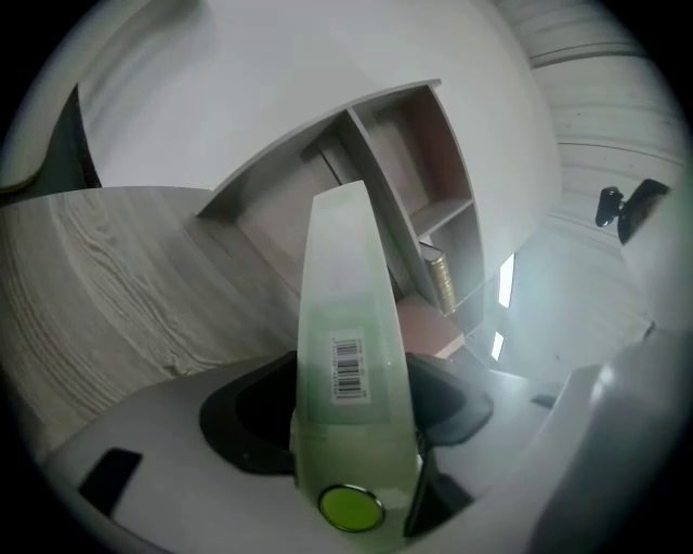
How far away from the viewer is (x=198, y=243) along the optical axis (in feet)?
0.68

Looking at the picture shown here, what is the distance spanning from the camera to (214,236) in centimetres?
25.9

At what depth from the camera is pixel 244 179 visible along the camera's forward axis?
0.24 meters

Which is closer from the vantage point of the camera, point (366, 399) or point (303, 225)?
point (366, 399)

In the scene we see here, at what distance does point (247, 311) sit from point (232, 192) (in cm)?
22.2

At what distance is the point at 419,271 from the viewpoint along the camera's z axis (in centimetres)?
42.3

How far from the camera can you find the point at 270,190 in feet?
1.13

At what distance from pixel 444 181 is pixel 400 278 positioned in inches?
12.95

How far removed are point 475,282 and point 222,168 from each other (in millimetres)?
842

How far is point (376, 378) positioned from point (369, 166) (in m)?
0.36

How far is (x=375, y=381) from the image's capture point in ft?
0.28

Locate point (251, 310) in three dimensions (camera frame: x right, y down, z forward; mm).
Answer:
(-168, 58, 256)

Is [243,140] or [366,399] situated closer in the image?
[366,399]

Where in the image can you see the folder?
[348, 315]

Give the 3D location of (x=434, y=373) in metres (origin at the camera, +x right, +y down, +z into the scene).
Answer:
(0.046, 0.052, 0.074)

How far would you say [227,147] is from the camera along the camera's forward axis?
0.28 meters

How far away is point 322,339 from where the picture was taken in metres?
0.10

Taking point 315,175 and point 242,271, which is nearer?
point 242,271
